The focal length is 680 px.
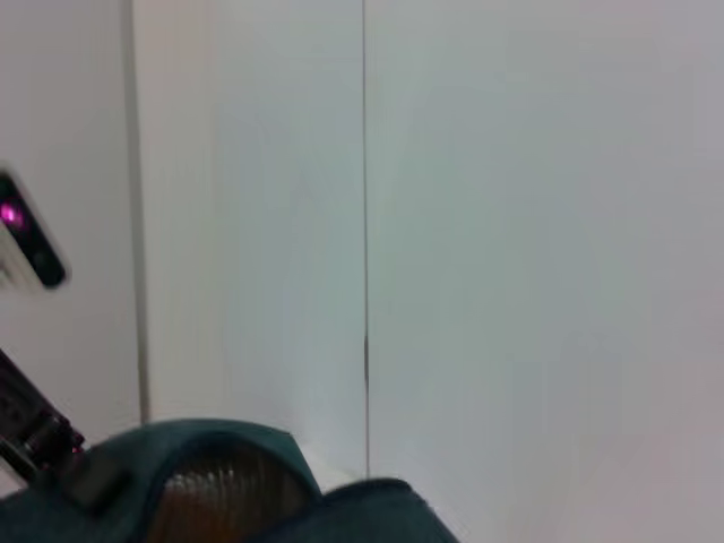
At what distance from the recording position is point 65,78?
1245 mm

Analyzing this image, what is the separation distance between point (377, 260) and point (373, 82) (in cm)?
14.7

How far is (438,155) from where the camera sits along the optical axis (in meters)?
0.498

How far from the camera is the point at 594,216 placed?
39.5cm

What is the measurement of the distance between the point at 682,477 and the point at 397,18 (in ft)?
1.209

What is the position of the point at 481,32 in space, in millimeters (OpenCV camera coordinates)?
(72, -157, 445)

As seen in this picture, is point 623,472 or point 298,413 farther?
point 298,413

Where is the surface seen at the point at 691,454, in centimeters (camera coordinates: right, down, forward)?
(17.3, 9.6, 37.0)

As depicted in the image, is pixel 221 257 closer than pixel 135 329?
Yes

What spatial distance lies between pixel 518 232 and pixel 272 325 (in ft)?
1.339

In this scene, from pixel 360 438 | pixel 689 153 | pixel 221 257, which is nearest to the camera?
pixel 689 153

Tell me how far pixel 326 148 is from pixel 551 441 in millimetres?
336

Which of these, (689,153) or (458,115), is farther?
(458,115)

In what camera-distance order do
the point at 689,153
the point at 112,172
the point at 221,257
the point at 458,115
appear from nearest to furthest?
the point at 689,153, the point at 458,115, the point at 221,257, the point at 112,172

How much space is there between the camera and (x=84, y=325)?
4.346 ft

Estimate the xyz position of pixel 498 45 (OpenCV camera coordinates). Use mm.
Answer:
(81, -144, 434)

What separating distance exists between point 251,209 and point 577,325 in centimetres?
47.8

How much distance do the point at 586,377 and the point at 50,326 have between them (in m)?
1.150

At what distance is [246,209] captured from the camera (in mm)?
818

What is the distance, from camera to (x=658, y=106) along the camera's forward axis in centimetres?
35.3

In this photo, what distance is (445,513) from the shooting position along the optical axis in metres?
0.550

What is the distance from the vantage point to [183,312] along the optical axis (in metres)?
1.062

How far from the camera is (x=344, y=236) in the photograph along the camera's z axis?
2.059 ft
